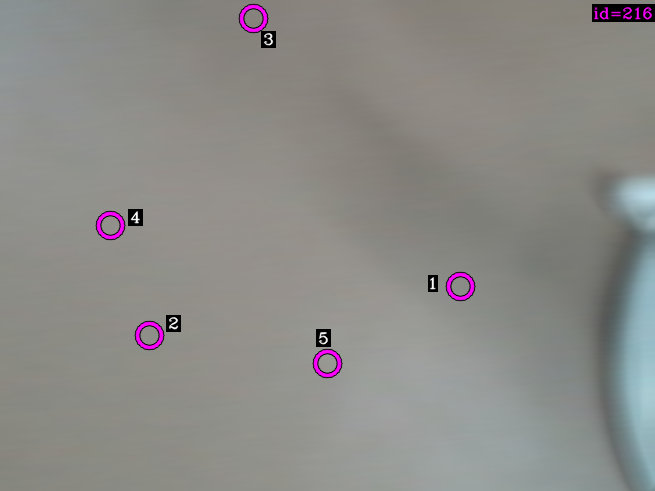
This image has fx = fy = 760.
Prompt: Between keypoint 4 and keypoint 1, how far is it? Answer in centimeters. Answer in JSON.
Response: {"estimate_cm": 11.5}

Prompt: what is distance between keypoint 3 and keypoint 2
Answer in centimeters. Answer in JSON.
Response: {"estimate_cm": 11.0}

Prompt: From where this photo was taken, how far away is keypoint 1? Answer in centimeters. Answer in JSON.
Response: {"estimate_cm": 25.0}

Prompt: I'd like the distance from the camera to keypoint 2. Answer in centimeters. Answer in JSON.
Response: {"estimate_cm": 24.7}

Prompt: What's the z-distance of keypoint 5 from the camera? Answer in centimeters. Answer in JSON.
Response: {"estimate_cm": 24.8}

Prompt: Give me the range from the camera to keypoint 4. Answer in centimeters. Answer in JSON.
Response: {"estimate_cm": 24.7}

